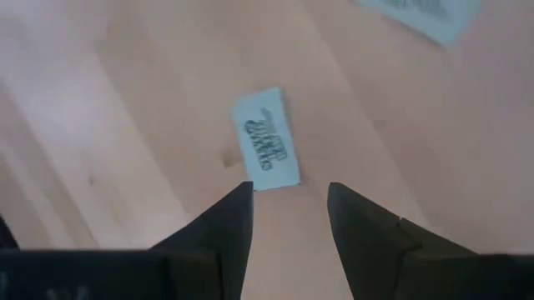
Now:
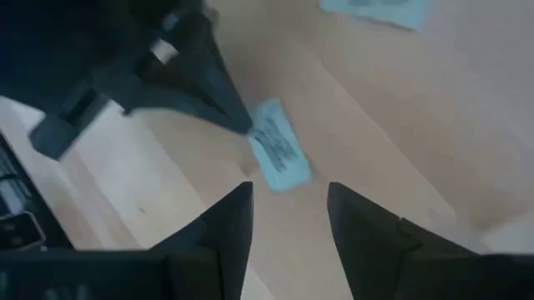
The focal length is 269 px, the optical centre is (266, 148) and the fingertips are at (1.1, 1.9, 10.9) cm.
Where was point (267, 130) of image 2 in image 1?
[260, 121]
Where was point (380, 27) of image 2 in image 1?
[410, 35]
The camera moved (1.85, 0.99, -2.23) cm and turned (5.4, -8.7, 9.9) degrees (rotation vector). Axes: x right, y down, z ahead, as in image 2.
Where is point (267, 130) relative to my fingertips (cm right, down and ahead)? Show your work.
Same point in image 1: (260, 121)
Lens distortion: small
Without the rotation = (260, 121) rotated by (-5.4, 8.7, -9.9) degrees = (298, 144)
Disparity in x = 298 - 267 = 31 px
Pixels from centre = 298 - 266 = 32 px
Depth = (focal length · move right - pixels from centre · move ahead) / disparity = (269 · 1.85 - 32 · (-2.23)) / 31 = (497.65 - (-71.36)) / 31 = 569.01 / 31 = 18.4 cm
Right of the camera = (x - centre x) · depth / focal length = (267 - 266) · 18.4 / 269 = 0.1 cm
Down from the camera = (y - centre y) · depth / focal length = (130 - 148) · 18.4 / 269 = -1.2 cm
From the fingertips = (right, down, depth) - fingertips = (0.1, -1.2, 18.4) - (1.1, 1.9, 10.9) = (-1.0, -3.1, 7.5) cm
Would the fingertips close on that exact spot? no
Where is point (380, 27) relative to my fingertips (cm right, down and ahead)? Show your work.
Same point in image 1: (410, 35)
Lens distortion: small
Without the rotation = (410, 35) rotated by (-5.4, 8.7, -9.9) degrees = (438, 27)
Disparity in x = 438 - 380 = 58 px
Pixels from centre = 438 - 266 = 172 px
Depth = (focal length · move right - pixels from centre · move ahead) / disparity = (269 · 1.85 - 172 · (-2.23)) / 58 = (497.65 - (-383.56)) / 58 = 881.21 / 58 = 15.2 cm
Right of the camera ≈ 6.6 cm
Down from the camera ≈ -6.9 cm
From the fingertips = (right, down, depth) - fingertips = (6.6, -6.9, 15.2) - (1.1, 1.9, 10.9) = (5.5, -8.8, 4.3) cm
Would the fingertips close on that exact spot? no
